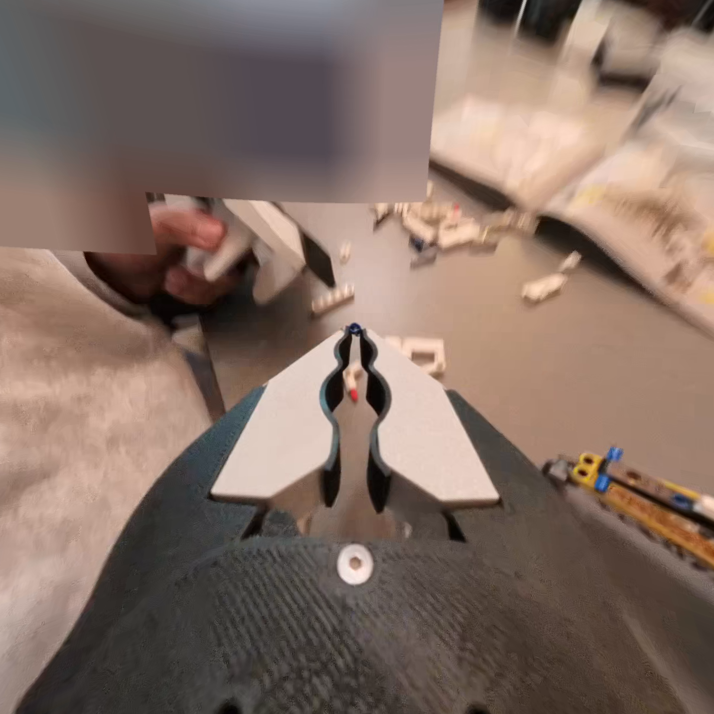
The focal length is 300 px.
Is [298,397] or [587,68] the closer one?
[298,397]

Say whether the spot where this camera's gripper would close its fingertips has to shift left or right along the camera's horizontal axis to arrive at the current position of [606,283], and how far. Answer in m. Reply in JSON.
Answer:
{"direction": "right", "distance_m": 0.209}

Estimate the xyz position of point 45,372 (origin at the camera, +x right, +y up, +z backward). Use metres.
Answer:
(-0.174, -0.009, -0.168)

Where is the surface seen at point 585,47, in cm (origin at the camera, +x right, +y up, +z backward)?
(34.2, 46.3, -44.8)

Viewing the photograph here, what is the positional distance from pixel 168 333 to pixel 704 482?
1.246 feet

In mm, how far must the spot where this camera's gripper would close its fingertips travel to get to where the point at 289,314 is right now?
120

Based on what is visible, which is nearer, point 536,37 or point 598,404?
point 598,404

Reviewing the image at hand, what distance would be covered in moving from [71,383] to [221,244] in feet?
0.392

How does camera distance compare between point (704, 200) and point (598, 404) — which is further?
point (704, 200)

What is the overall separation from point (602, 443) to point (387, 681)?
0.221m

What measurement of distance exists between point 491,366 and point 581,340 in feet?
0.241

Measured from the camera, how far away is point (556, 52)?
1.462 ft

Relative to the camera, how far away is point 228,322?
0.255 metres

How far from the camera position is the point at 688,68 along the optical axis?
0.400m

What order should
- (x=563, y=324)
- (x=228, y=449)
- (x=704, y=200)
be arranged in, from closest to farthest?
(x=228, y=449) → (x=563, y=324) → (x=704, y=200)

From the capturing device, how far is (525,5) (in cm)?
46.6

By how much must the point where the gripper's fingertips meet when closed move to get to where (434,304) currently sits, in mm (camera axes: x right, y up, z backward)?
(65, 30, -99)

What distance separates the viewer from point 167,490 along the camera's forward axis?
0.213 ft

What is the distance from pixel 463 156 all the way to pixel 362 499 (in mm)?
341

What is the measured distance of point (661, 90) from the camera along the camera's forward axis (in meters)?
0.382

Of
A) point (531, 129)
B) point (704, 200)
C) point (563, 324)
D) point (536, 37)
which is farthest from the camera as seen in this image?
point (536, 37)

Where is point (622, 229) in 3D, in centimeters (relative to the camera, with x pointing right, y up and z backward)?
(22.1, 10.6, -24.9)

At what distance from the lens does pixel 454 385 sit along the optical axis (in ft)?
0.717

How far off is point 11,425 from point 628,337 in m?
0.387

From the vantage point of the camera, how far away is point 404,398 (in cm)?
9.1

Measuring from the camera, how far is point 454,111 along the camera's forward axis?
0.373m

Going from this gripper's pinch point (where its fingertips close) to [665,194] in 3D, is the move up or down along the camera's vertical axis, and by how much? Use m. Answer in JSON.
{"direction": "up", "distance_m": 0.129}
